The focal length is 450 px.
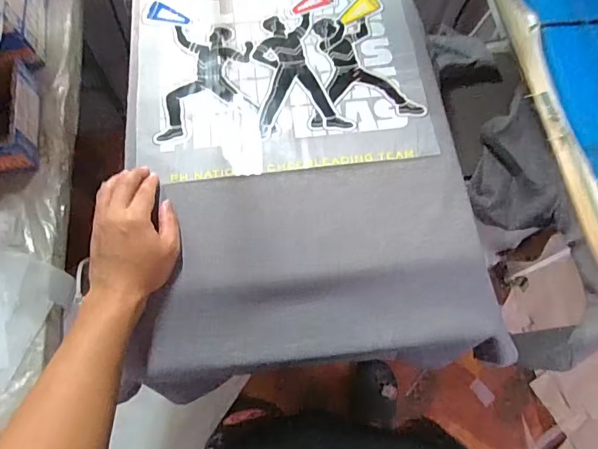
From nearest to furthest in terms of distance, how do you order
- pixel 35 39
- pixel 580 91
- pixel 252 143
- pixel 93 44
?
pixel 580 91 < pixel 252 143 < pixel 35 39 < pixel 93 44

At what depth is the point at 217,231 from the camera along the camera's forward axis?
515 millimetres

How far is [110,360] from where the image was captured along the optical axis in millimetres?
419

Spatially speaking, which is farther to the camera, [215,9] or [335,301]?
[215,9]

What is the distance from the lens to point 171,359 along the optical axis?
489mm

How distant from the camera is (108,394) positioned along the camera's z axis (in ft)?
1.32

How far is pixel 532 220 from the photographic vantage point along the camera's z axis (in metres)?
0.62

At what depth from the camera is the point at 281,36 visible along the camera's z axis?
62.3 cm

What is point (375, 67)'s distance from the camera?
0.61 metres

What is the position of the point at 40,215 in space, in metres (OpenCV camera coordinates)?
(-0.394, -0.015, 0.681)

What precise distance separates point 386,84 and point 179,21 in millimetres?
315

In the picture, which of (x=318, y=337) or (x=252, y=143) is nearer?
(x=318, y=337)

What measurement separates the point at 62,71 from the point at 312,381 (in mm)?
990

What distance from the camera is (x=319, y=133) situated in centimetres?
57.2

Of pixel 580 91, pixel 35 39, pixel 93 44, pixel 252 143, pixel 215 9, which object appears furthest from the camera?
pixel 93 44

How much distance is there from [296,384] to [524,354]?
2.267 feet

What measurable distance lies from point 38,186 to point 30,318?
202 millimetres

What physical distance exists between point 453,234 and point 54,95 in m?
0.68

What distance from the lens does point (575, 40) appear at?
470 millimetres

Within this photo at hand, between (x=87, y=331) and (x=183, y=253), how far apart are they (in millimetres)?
133

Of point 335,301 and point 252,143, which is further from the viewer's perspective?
point 252,143

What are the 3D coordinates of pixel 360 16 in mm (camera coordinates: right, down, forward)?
(90, -306, 635)

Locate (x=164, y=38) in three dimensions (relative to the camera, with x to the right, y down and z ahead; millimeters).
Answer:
(-192, -265, 616)
